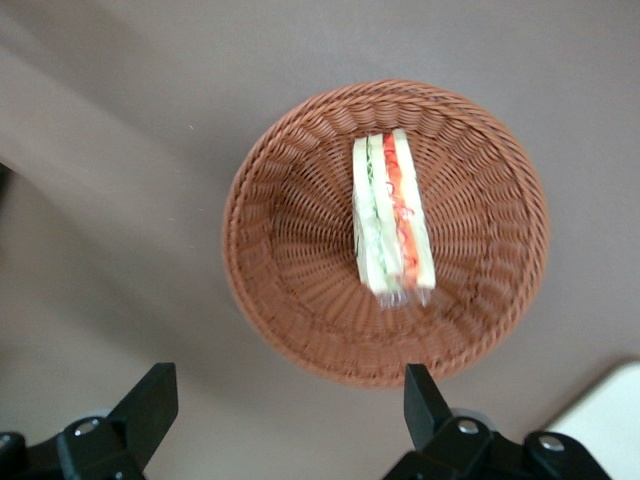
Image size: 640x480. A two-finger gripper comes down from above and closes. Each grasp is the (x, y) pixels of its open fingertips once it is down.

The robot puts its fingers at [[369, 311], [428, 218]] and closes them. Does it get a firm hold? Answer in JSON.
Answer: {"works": false, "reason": "slips"}

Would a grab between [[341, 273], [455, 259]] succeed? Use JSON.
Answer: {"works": true}

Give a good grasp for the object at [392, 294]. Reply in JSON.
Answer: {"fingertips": [[341, 259], [452, 243]]}

